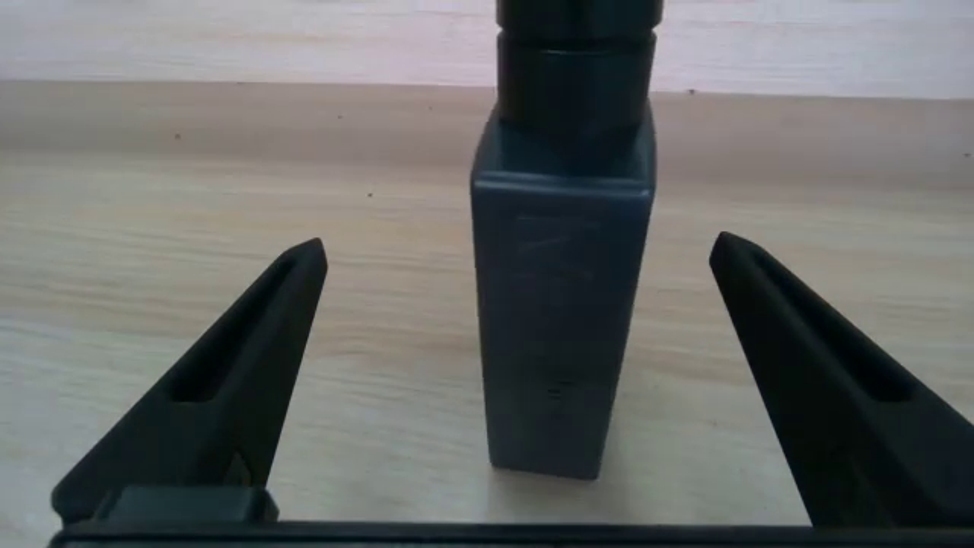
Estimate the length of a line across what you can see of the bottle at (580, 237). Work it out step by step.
Physical size: about 3.4 cm
Edges: (474, 234), (645, 240)
Size in pixels = sqrt((645 - 474)^2 + (240 - 234)^2) = 171 px
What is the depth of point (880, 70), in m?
0.363
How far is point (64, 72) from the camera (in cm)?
46.7
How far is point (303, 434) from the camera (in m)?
0.187
